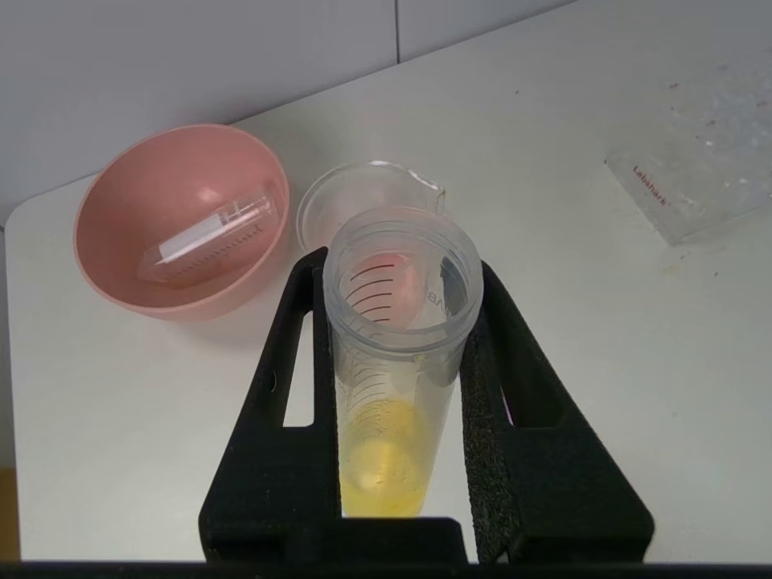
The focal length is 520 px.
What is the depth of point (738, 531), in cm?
29.5
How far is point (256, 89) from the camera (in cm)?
45.9
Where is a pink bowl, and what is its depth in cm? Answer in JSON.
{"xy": [198, 163], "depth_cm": 40.0}
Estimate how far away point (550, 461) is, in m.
0.072
